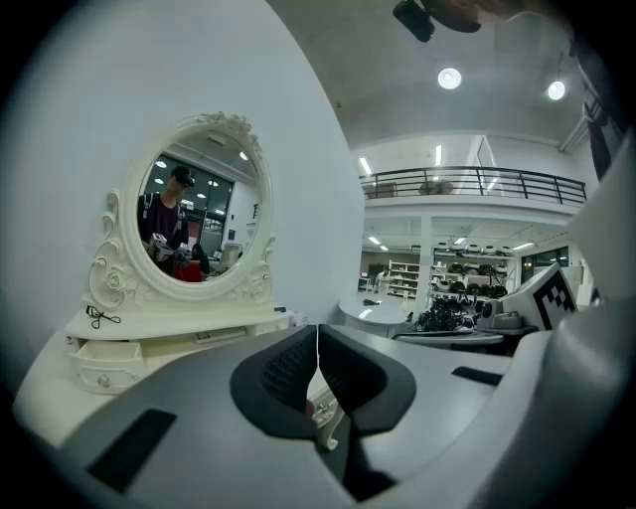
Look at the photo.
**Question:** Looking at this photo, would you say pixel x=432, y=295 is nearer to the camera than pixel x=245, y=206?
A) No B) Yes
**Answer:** A)

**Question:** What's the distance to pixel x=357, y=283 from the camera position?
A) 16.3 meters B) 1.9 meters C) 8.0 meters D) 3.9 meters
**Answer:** B)

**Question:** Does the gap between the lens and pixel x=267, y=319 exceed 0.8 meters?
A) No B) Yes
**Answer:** A)

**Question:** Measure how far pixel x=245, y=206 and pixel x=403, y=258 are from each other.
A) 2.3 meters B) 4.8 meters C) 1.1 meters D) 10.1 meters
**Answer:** B)

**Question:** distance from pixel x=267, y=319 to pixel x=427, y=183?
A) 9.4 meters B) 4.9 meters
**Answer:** B)

